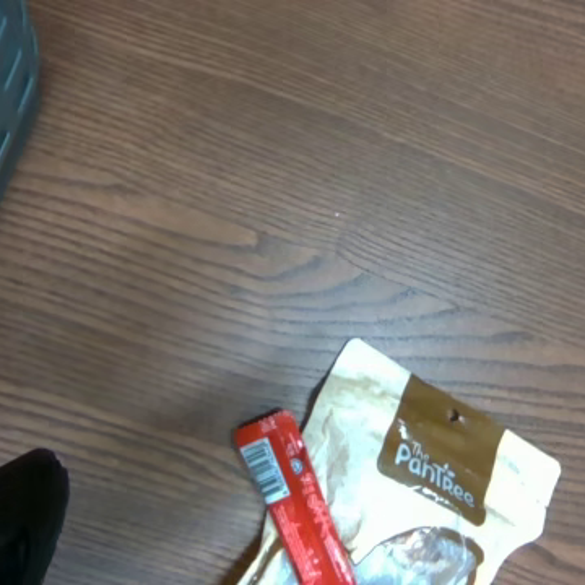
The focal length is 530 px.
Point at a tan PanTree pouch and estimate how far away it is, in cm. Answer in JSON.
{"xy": [437, 485], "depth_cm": 28.8}
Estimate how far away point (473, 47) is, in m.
0.359
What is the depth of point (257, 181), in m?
0.316
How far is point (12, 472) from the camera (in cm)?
8.2
